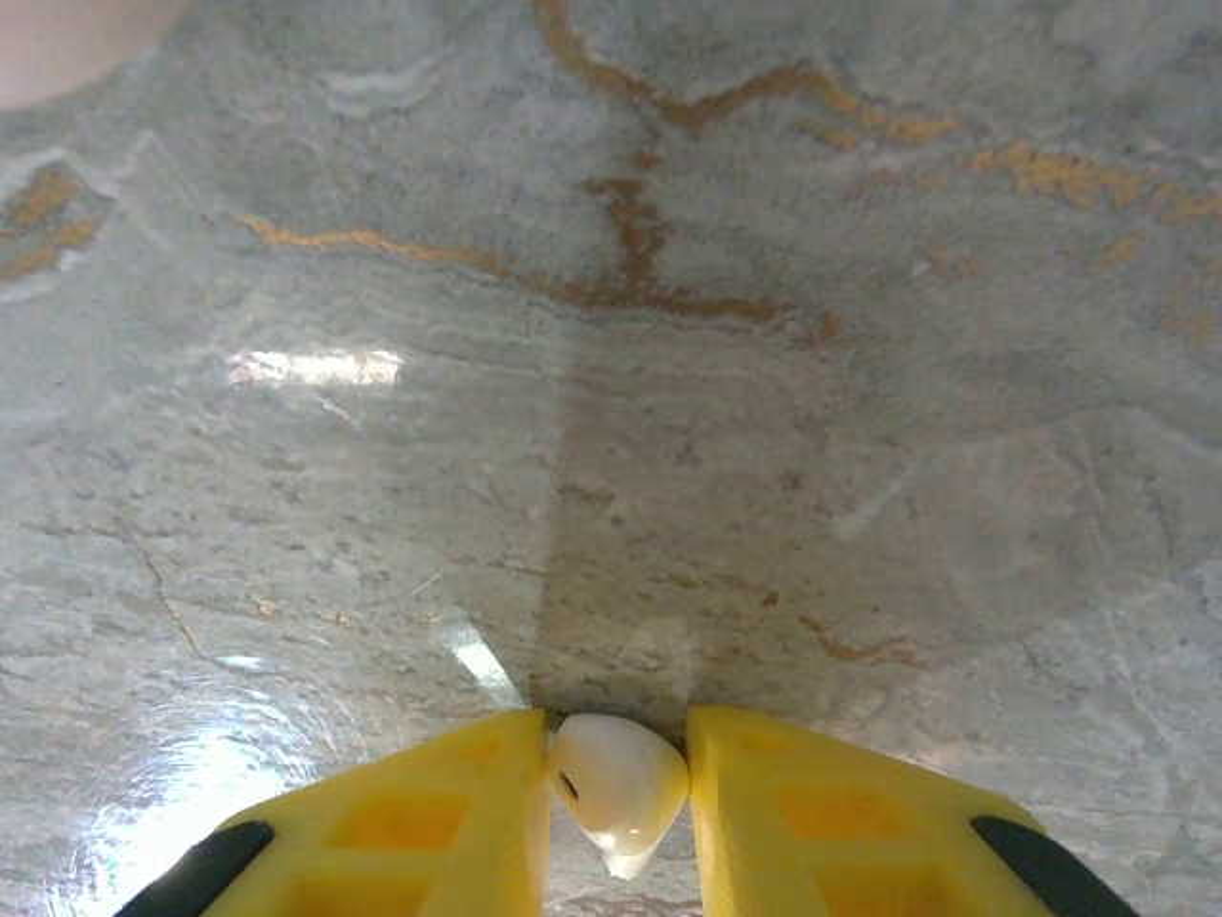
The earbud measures 14mm across.
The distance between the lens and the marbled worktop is 64mm.
